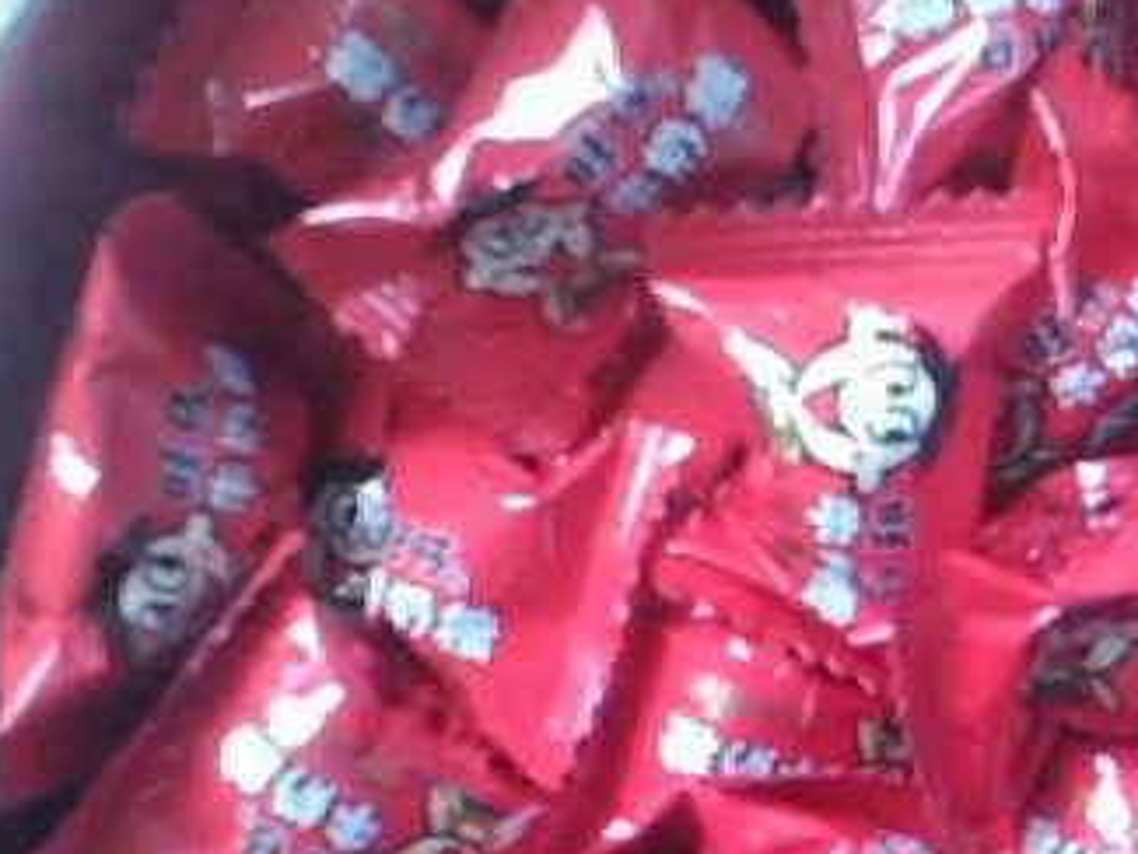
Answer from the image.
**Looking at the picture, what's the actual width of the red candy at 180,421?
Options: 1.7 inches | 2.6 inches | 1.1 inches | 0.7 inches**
0.7 inches

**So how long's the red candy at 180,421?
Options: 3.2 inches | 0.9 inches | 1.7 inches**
1.7 inches

